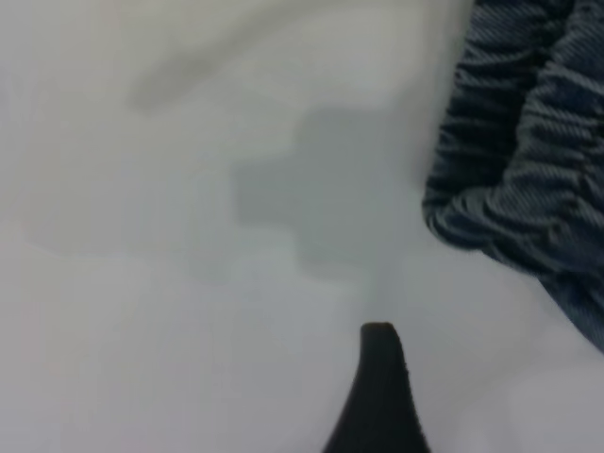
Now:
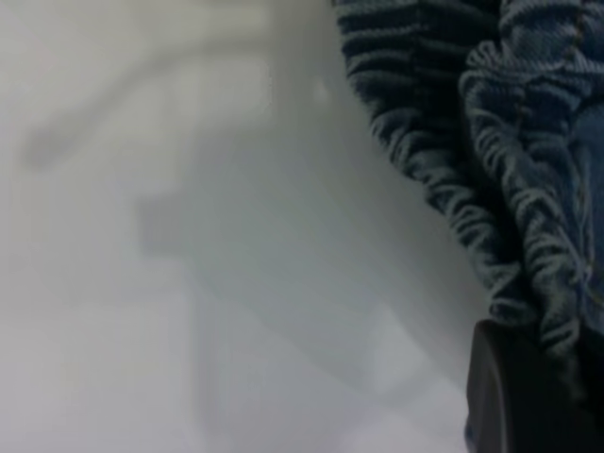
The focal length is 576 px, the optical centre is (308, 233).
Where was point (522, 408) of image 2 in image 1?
on the gripper
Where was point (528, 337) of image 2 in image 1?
on the gripper
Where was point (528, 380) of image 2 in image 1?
on the gripper
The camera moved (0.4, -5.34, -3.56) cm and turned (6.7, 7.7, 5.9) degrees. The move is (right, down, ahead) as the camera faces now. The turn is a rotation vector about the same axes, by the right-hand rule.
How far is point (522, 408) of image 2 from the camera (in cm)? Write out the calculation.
In image 1: it moves with the camera, so can't triangulate
Estimated depth ≈ 9.3 cm
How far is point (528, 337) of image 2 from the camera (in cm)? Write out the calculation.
In image 1: it moves with the camera, so can't triangulate
Estimated depth ≈ 12.0 cm
